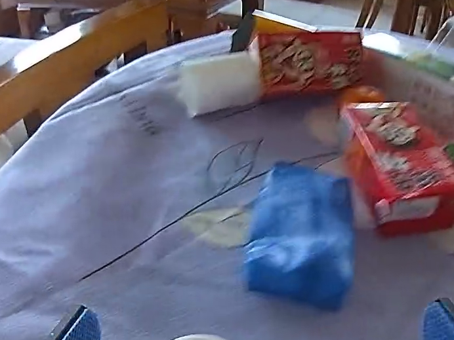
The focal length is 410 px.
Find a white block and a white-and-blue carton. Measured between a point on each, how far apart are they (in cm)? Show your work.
White block: pixel (220, 82), depth ≈ 28.4 cm
White-and-blue carton: pixel (435, 91), depth ≈ 27.1 cm
Offset across the image ≈ 15.7 cm
Depth offset = 28.4 - 27.1 = 1.3 cm
Total distance = √(offset across the image² + depth offset²) = √(15.7² + 1.3²) = 15.8 cm
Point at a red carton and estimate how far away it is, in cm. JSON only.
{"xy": [405, 166], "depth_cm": 21.1}
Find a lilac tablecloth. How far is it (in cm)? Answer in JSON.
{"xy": [111, 204], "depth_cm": 22.1}
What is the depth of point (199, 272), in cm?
19.4
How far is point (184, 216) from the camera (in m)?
0.22
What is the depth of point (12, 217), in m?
0.20
